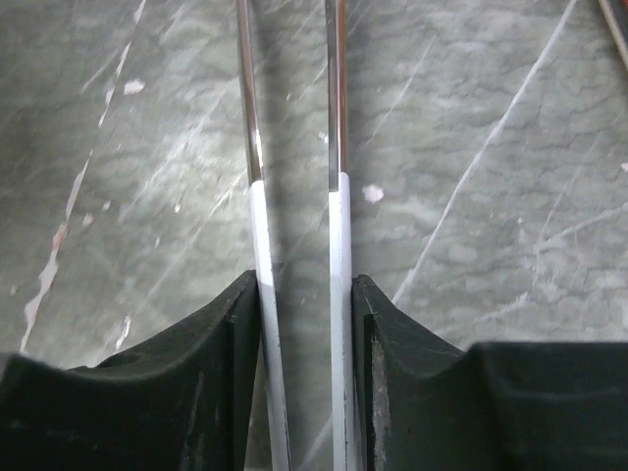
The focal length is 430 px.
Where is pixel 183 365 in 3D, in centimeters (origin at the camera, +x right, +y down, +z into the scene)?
(-2.2, 2.2, 7.2)

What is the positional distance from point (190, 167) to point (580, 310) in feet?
0.51

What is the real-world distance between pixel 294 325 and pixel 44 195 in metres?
0.11

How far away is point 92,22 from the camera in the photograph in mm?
193

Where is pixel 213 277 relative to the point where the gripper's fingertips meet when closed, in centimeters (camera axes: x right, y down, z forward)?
(-3.5, -0.3, 0.9)

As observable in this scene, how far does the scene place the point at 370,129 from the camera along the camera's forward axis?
0.558 ft

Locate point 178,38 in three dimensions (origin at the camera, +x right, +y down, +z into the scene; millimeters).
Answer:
(-60, -87, 188)

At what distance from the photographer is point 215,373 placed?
87mm

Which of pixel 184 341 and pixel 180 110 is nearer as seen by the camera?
pixel 184 341

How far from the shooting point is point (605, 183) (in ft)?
0.52

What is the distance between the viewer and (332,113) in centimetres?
17.0

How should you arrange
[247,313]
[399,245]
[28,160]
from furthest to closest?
1. [28,160]
2. [399,245]
3. [247,313]

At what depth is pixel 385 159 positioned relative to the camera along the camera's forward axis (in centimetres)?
16.6

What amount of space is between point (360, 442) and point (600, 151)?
14.0 centimetres

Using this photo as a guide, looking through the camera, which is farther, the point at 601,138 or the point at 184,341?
the point at 601,138

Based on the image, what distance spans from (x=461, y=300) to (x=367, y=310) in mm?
58

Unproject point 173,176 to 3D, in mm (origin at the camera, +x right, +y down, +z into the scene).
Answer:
(-56, -24, 171)

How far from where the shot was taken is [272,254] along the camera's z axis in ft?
0.52

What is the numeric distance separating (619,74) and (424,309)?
127 millimetres

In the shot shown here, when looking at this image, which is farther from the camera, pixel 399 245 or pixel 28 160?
pixel 28 160

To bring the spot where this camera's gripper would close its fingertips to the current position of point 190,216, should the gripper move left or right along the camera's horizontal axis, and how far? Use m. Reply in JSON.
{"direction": "left", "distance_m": 0.046}

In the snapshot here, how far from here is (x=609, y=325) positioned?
14.4 centimetres

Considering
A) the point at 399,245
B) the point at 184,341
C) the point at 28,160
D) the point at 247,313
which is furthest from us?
the point at 28,160

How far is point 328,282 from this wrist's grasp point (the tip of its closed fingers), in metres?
0.009

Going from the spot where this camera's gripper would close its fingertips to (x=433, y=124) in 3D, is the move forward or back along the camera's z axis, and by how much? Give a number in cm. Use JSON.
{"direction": "forward", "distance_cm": 1.9}

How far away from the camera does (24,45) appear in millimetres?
192

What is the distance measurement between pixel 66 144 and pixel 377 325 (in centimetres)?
15.4
